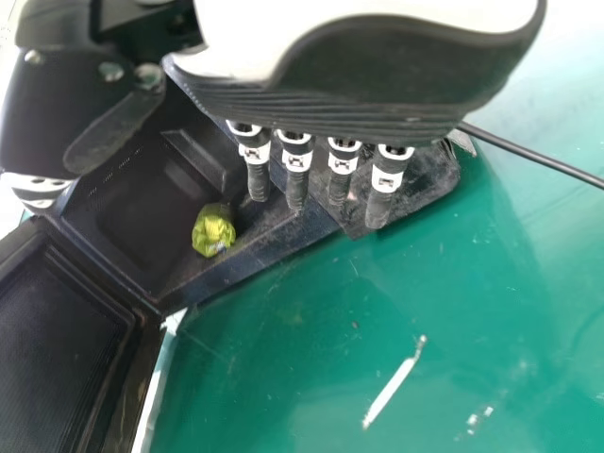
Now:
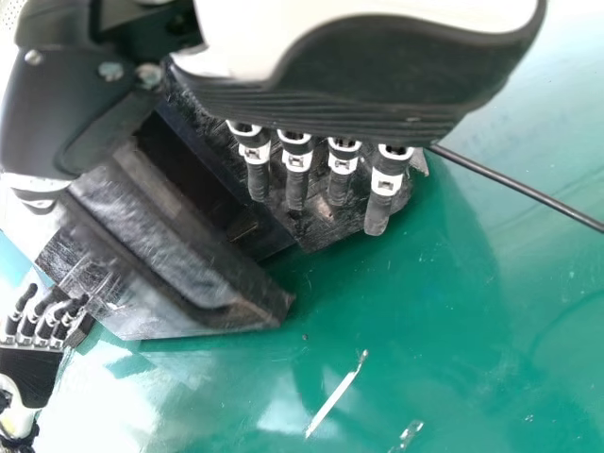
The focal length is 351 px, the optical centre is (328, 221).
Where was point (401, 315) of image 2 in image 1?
[459, 298]
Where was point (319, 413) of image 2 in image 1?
[377, 402]
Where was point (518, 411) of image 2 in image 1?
[587, 389]
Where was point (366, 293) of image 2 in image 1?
[419, 278]
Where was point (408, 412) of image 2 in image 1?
[475, 398]
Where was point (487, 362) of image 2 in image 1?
[553, 343]
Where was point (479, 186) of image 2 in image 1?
[528, 166]
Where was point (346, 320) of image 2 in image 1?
[399, 305]
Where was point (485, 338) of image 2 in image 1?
[549, 318]
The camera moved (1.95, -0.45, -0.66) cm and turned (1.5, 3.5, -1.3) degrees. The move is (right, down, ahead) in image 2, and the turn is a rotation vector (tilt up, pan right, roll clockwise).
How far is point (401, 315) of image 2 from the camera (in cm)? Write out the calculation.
Same point in image 1: (459, 298)
Lens distortion: too large to triangulate
Depth by eye ≈ 20.5 cm
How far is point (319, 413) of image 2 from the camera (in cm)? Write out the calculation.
Same point in image 1: (377, 402)
Lens distortion: too large to triangulate
Depth by eye ≈ 18.6 cm
